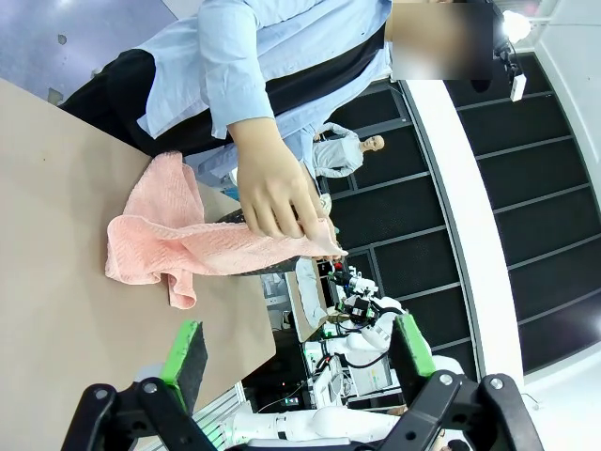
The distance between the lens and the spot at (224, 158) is 36 in.
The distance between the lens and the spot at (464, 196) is 173 in.
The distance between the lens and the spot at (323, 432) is 36 in.
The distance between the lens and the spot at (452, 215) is 175 in.
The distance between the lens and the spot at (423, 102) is 183 in.
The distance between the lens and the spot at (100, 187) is 22 in.
